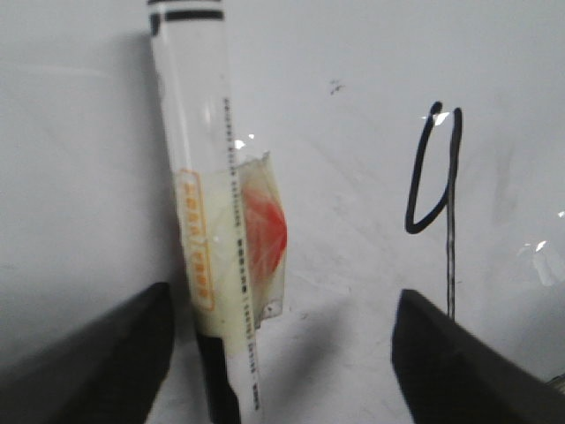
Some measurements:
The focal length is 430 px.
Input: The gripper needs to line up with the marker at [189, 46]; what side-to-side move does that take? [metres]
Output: The horizontal offset in the image from the tool tip to the marker at [189, 46] is 0.018 metres left.
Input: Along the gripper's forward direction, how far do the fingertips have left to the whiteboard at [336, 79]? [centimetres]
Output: Counting only the direction the gripper points, the whiteboard at [336, 79] is ahead of the jaw tips by 3.3 centimetres.
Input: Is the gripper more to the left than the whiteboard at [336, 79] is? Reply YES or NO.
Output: YES
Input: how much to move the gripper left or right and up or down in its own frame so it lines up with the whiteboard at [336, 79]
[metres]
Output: The sideways and vertical offset from the gripper's axis to the whiteboard at [336, 79] is 0.017 metres right and 0.058 metres up.
